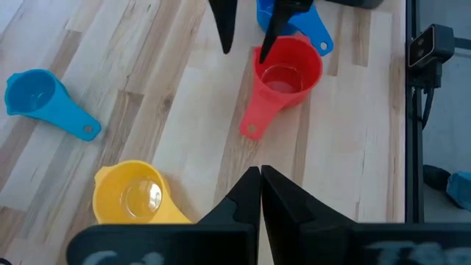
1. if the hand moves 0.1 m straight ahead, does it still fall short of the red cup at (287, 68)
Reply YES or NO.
YES.
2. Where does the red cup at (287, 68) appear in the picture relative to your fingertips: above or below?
Above.
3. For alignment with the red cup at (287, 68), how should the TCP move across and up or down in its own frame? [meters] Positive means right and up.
0.06, 0.03
